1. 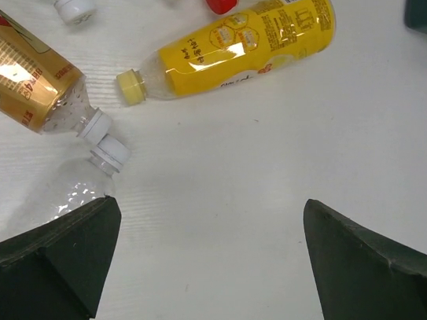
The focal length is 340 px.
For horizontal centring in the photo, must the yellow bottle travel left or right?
left
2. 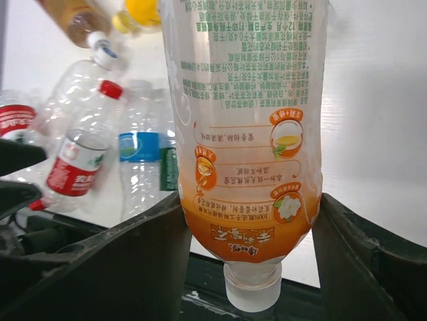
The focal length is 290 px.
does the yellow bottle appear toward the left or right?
left
